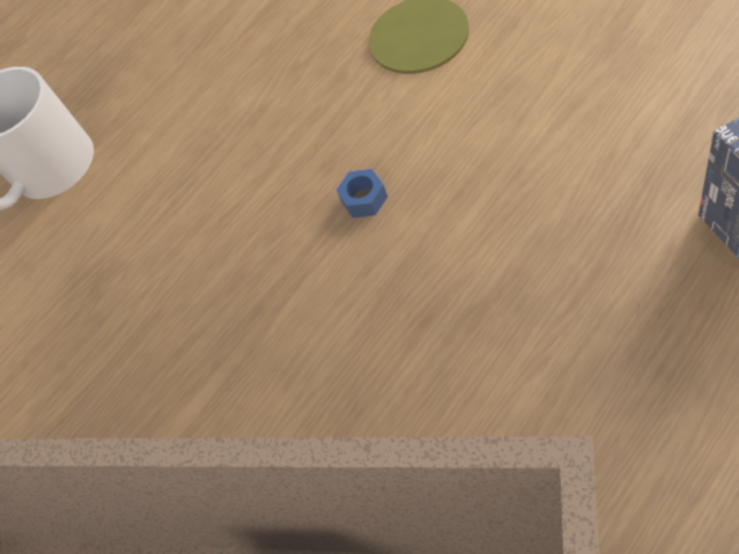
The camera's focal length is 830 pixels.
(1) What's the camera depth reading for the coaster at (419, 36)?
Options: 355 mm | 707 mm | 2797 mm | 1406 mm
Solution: 707 mm
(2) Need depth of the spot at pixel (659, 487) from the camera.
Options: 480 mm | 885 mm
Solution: 480 mm
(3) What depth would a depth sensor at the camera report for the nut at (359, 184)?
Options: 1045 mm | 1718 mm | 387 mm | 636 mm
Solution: 636 mm
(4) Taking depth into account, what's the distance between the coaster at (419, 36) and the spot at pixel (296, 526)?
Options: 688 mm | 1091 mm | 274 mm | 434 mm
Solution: 434 mm
